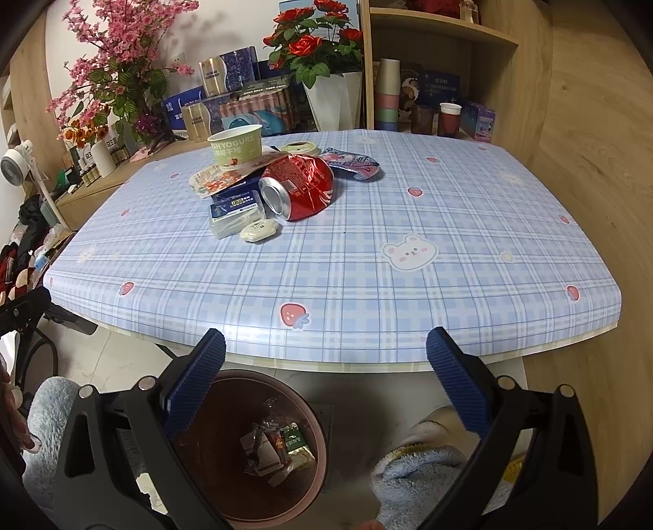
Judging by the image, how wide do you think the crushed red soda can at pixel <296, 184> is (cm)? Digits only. 10.4
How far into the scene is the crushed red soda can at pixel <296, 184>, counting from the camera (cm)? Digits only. 34.6
